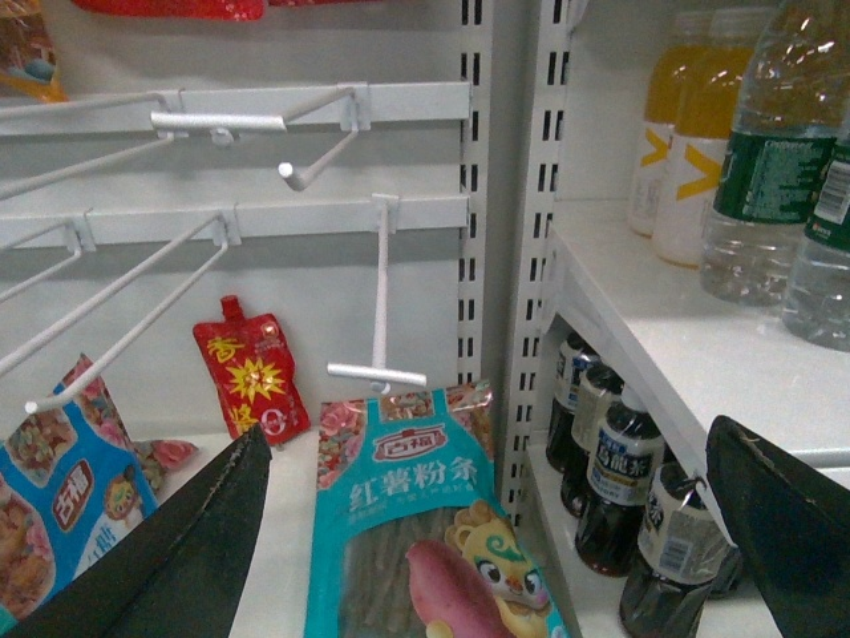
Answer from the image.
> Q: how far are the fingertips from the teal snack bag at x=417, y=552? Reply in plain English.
Close to 35.4 cm.
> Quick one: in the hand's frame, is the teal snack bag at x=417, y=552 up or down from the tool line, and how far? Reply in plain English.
You'd move 29.2 cm down.
